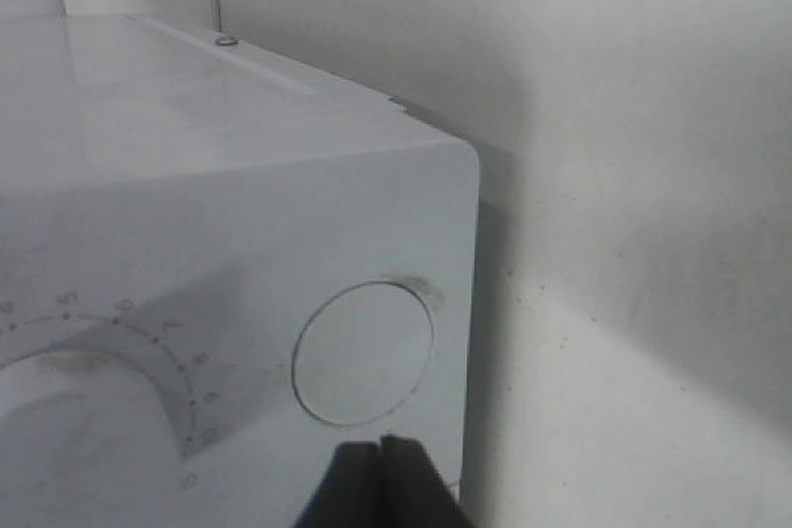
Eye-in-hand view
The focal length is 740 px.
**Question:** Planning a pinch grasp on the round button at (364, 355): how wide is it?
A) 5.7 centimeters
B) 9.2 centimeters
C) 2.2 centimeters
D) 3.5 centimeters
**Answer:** D) 3.5 centimeters

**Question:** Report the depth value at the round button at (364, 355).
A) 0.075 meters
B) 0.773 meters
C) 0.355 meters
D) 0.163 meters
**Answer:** D) 0.163 meters

